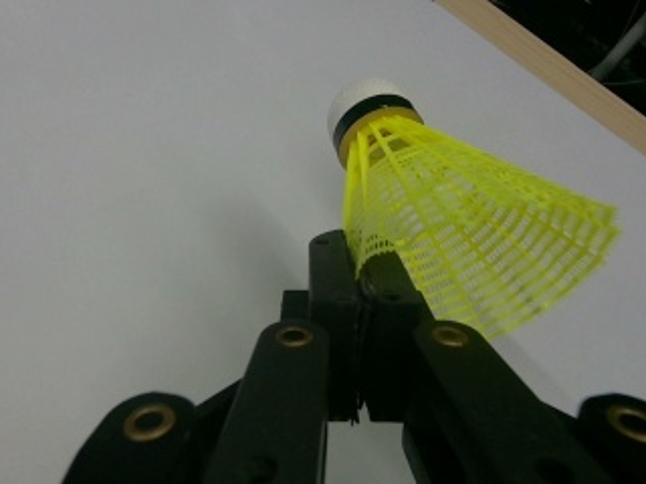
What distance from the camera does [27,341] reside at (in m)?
0.138

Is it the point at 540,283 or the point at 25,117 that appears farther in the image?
the point at 25,117

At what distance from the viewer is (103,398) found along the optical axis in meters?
0.135

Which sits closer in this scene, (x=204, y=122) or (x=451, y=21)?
(x=204, y=122)

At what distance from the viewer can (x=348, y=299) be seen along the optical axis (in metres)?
0.077

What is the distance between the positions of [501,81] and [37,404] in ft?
0.964

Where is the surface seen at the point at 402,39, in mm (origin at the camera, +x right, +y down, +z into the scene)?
(52, -132, 285)

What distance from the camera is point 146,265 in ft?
0.529

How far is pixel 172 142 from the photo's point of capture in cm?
19.5

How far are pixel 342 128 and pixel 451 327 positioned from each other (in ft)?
0.223

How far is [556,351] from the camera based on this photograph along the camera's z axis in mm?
184

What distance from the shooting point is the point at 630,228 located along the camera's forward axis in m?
0.234

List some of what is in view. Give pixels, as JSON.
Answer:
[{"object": "yellow shuttlecock", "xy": [449, 230]}]

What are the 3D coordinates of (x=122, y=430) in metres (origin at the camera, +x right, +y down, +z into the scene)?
(-0.026, 0.024, 0.055)

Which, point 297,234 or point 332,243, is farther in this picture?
point 297,234

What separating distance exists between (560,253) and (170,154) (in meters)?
0.156

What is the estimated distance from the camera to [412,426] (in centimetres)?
7.4

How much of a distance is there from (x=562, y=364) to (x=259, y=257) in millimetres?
131
